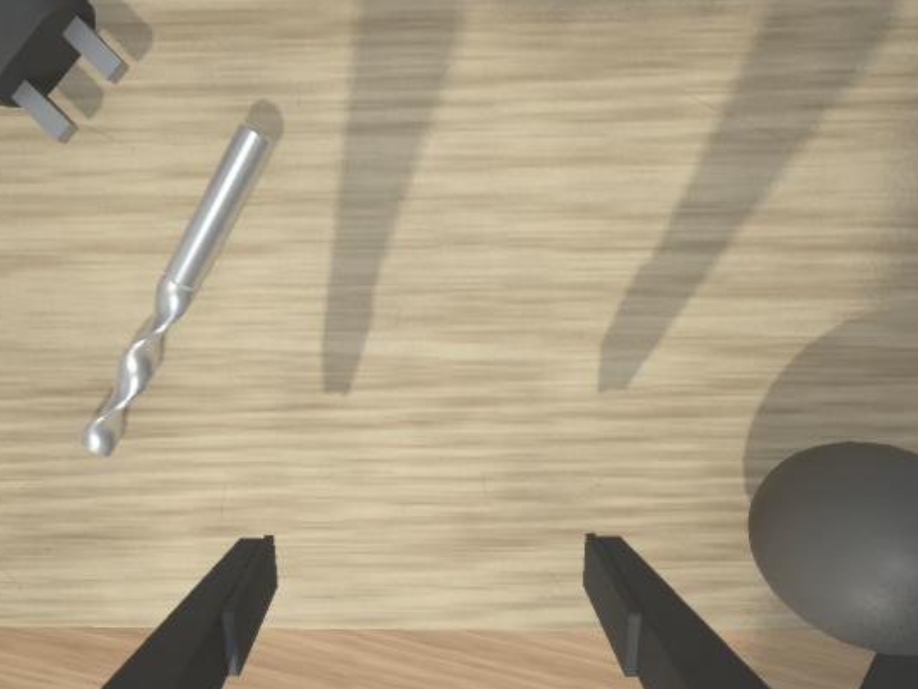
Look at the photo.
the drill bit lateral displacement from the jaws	7.1 cm to the left.
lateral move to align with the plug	10.6 cm to the left.
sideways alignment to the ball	10.4 cm to the right.
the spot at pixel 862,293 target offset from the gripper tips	13.1 cm to the right / 6.2 cm up / 4.7 cm forward.
